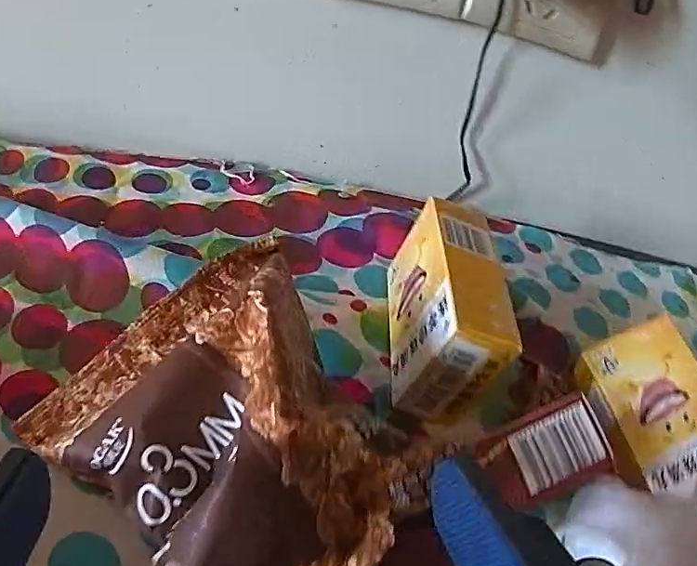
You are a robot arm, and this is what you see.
Q: Has point 359,347 got more than 6 inches of space between it and the camera? Write 1 for yes and 0 for no.
A: 1
Q: Any idea how far point 696,87 is from point 359,347? (in inches) Round it.
A: around 11 inches
Q: What depth does the camera see point 27,68 at? (in inches) Round it.
A: around 12 inches
Q: Give me the range from the camera to point 160,442. (in inches) Round it.
A: around 6 inches
Q: From the viewpoint of this shot, is point 271,415 under 6.9 inches away? Write 1 for yes and 0 for no.
A: 1
Q: Point 507,557 is it farther from camera than point 519,310? Write 1 for yes and 0 for no.
A: 0
